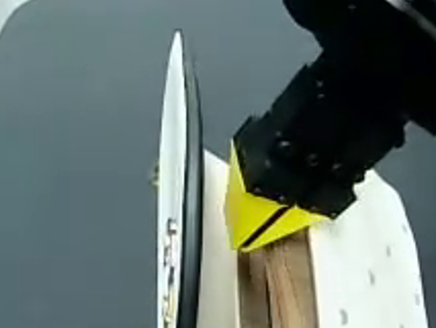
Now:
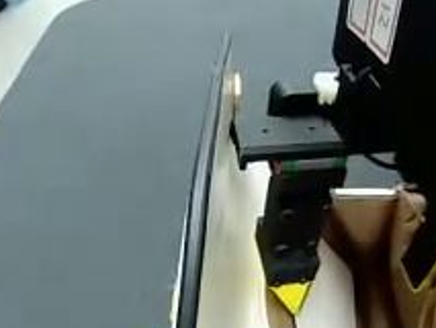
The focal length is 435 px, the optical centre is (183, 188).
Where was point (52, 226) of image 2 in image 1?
[25, 238]
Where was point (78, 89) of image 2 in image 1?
[38, 90]
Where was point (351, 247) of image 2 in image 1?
moved
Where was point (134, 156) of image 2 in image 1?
[100, 158]
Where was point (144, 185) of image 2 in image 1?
[113, 188]
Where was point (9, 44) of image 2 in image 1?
out of view
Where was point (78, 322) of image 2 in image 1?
out of view
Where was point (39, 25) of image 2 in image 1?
out of view
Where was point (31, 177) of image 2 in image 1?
out of view
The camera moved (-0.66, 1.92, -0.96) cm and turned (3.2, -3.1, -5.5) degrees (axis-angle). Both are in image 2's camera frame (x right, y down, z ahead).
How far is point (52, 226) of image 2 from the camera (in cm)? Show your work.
In image 1: (25, 238)
Lens distortion: too large to triangulate
Estimated depth ≈ 40.3 cm
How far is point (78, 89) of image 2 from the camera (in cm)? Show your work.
In image 1: (38, 90)
Lens distortion: too large to triangulate
Estimated depth ≈ 53.1 cm
